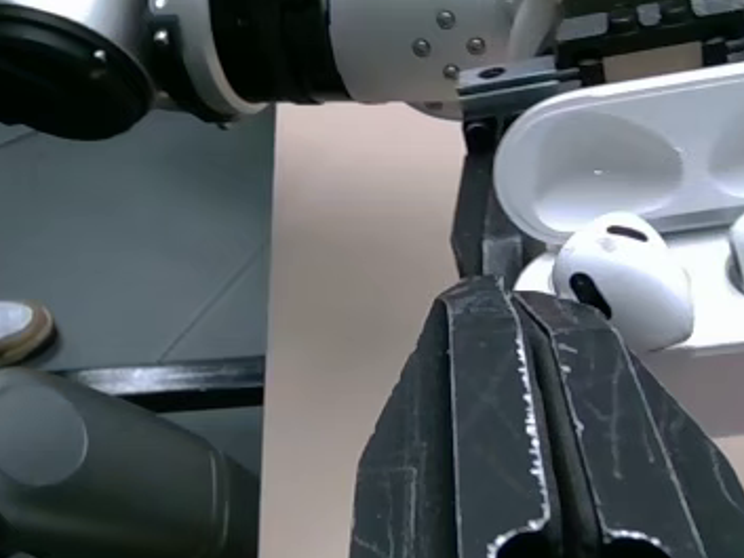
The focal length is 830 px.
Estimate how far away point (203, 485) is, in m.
0.460
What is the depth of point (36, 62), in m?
0.253
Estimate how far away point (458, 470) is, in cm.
6.3
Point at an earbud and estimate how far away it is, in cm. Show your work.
Position in the image: (616, 266)
Opposite edges: (573, 236), (692, 324)
Apparent size = sqrt((692 - 573)^2 + (324 - 236)^2) = 148 px
Actual size: about 2.0 cm
Depth = focal length * actual size / apparent size = 830 * 2.0 / 148 = 11.2 cm
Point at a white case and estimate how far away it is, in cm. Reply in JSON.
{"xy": [681, 150], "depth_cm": 12.0}
